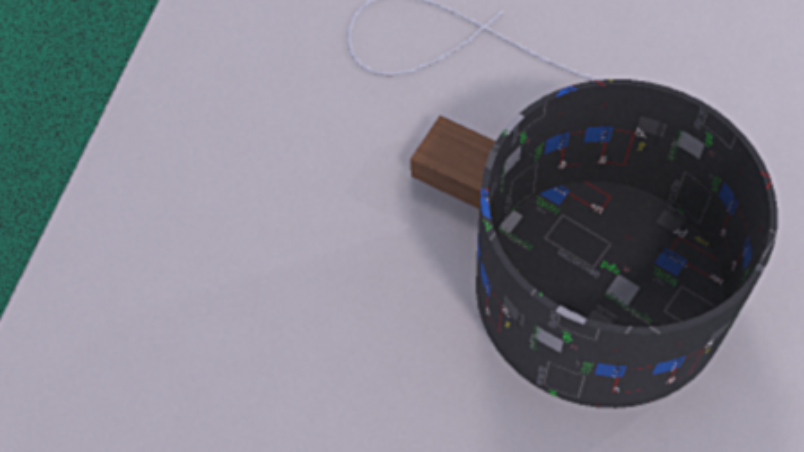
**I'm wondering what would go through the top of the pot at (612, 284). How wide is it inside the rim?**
approximately 0.169 m

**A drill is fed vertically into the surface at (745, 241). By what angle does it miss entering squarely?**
approximately 89 degrees

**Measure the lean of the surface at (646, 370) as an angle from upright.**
approximately 1 degree

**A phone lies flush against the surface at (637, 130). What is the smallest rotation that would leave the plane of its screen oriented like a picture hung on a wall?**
approximately 1 degree

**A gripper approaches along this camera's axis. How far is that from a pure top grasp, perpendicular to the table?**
approximately 29 degrees

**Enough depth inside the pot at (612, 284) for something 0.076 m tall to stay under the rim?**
yep

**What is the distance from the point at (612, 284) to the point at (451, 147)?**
approximately 0.149 m

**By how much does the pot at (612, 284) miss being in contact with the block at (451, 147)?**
approximately 0.006 m

